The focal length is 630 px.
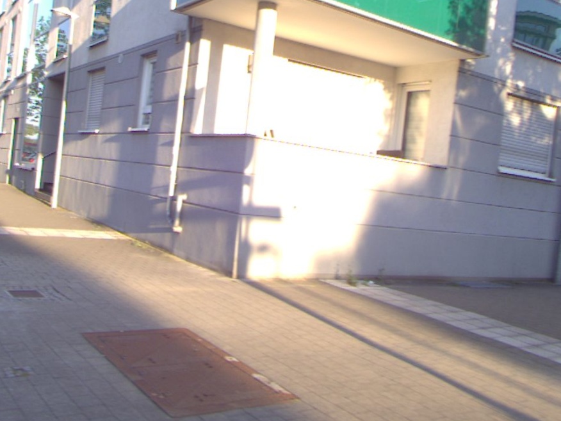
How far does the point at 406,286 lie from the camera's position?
9.58 metres

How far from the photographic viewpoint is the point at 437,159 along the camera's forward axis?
10.6 m

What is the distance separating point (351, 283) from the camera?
349 inches

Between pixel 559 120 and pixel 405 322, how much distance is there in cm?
709

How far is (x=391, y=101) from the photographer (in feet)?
37.6

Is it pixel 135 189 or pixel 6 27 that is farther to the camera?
pixel 6 27

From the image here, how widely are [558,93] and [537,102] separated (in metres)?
0.57

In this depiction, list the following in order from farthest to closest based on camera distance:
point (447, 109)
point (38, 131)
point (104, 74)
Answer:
1. point (38, 131)
2. point (104, 74)
3. point (447, 109)

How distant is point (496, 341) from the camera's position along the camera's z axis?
6.75m

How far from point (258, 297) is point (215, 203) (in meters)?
1.83

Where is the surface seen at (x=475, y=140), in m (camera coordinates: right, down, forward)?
(3.20, -1.12, 10.73)

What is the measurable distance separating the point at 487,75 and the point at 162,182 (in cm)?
568

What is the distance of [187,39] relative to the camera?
30.9 ft

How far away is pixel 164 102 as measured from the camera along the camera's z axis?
33.6ft

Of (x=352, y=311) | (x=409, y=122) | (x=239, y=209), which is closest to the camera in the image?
(x=352, y=311)

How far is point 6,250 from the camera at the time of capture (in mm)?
8257

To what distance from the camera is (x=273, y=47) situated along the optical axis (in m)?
8.19

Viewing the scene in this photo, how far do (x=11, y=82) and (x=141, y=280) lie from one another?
17.1 m

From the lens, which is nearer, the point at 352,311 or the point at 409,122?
the point at 352,311

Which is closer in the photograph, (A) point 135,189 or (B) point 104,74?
(A) point 135,189

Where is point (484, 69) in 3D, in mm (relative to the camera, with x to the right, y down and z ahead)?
(3347, -2254, 10713)

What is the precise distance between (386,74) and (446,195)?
7.99ft

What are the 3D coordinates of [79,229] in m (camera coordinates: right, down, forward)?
(-3.72, 0.34, 11.39)
